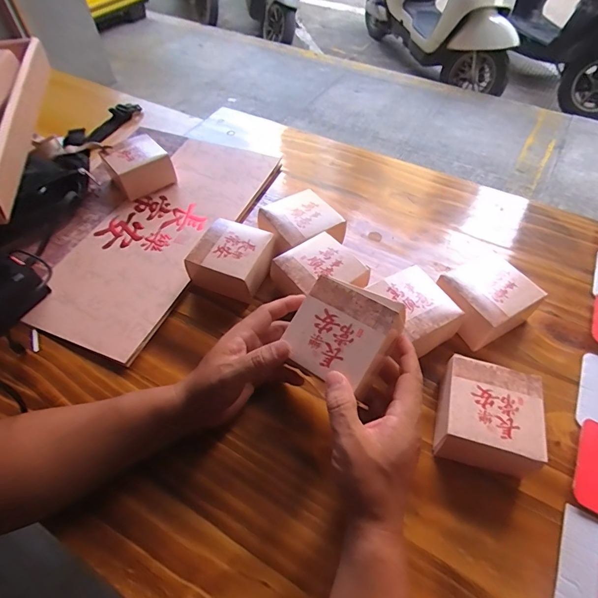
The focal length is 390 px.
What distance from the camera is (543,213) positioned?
601mm

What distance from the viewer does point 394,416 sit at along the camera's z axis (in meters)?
0.31

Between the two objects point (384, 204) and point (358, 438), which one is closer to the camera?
point (358, 438)

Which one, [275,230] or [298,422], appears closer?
[298,422]

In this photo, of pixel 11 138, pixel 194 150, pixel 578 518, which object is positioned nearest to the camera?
pixel 578 518

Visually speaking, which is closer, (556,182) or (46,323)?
(46,323)

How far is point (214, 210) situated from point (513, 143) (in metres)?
2.15

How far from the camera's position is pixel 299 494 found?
14.81 inches

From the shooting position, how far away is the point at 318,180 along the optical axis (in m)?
0.67

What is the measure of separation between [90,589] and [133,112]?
1.17 meters

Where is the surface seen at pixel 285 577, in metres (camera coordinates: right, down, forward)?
(-0.012, 0.240, 0.339)

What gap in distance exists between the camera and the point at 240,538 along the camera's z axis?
1.171 feet

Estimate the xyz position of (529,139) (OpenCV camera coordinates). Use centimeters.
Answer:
(128.2, -88.6, 218.5)

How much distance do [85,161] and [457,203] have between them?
64.8 centimetres

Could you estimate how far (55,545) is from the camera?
100.6cm

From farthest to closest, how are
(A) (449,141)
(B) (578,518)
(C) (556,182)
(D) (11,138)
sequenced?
1. (A) (449,141)
2. (C) (556,182)
3. (D) (11,138)
4. (B) (578,518)

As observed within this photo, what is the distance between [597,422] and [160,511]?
43.9cm

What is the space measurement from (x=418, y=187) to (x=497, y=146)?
1.84 metres

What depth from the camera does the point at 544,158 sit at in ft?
6.85

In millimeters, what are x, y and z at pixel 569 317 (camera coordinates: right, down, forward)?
(336, 24, 489)

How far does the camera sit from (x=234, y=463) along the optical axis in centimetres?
39.3

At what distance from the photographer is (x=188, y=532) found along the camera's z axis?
0.36m

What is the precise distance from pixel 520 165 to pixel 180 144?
1938mm
